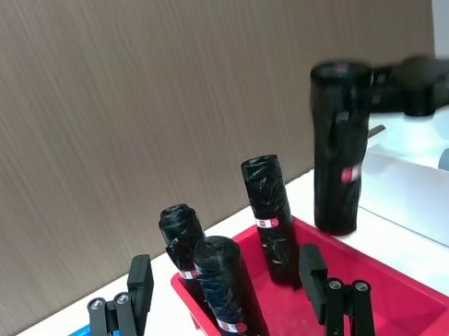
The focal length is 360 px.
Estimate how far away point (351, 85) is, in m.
0.270
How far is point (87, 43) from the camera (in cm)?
50.1
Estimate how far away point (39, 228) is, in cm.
51.6
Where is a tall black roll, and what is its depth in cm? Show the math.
Pixel: (224, 278)
Endpoints: (205, 297), (251, 281)
Size in the image = √((251 − 205)² + (297 − 281)²) = 49 px
True size ≈ 4.2 cm
Distance = focal length × true size / size in the image = 360 × 4.2 / 49 = 30.9 cm
